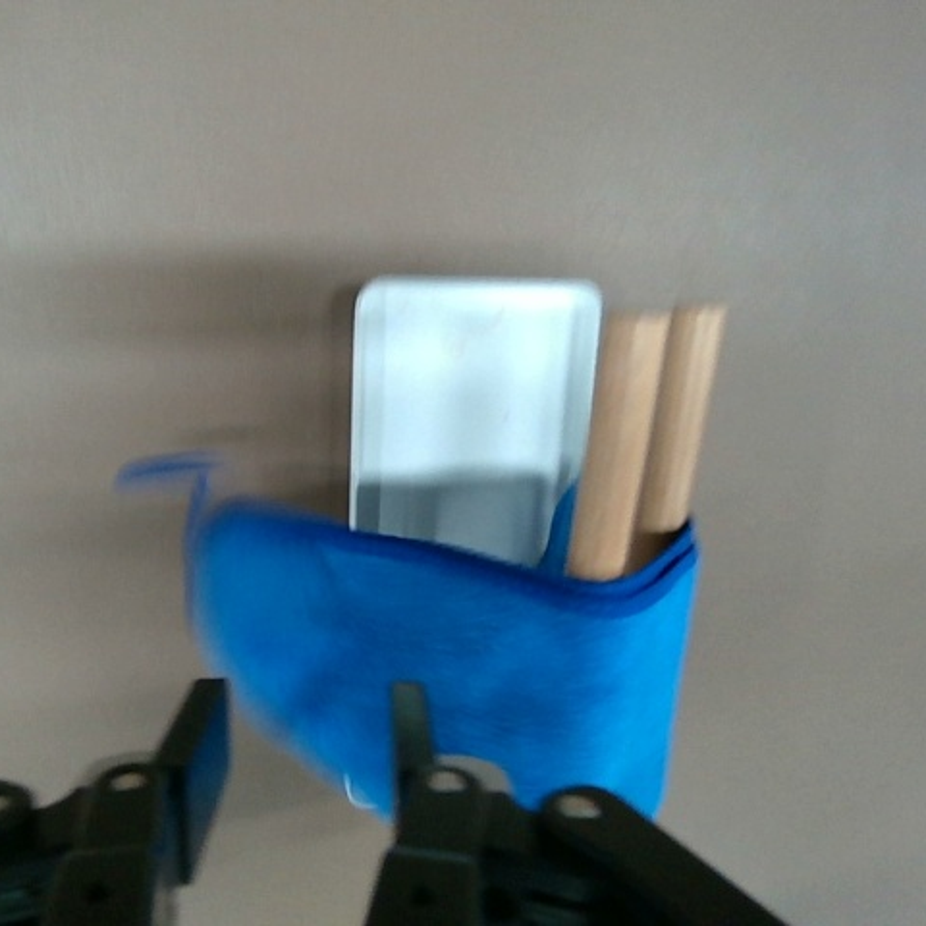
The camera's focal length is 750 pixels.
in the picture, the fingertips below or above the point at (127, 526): below
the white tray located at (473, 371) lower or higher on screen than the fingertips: higher
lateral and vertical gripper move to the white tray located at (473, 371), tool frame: 61 millimeters right / 91 millimeters up
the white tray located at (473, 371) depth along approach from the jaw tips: 162 millimeters
